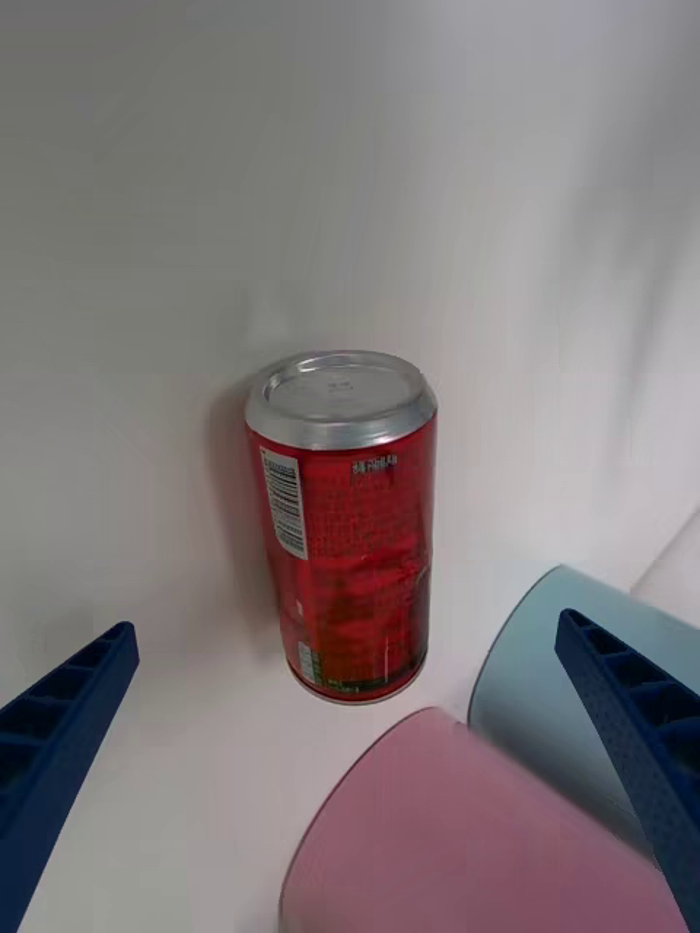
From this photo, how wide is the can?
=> 4.8 cm
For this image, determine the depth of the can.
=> 13.7 cm
